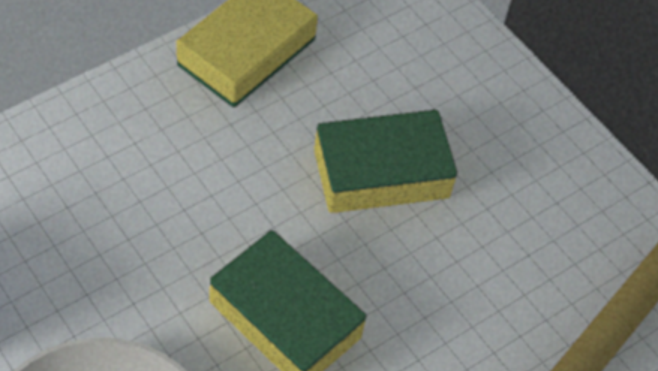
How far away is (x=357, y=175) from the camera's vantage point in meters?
0.85

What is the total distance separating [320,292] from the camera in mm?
801

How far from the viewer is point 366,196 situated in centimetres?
86.1

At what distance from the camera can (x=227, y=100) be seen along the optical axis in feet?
3.00

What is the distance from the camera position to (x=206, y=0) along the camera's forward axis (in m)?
2.22

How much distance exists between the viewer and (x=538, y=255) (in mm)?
868

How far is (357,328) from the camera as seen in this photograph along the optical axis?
797mm

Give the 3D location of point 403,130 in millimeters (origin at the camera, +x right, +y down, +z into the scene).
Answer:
(52, -38, 877)

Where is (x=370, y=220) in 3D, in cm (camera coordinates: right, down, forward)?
(2.9, 2.4, 87.2)

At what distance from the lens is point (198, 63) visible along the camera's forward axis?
907mm
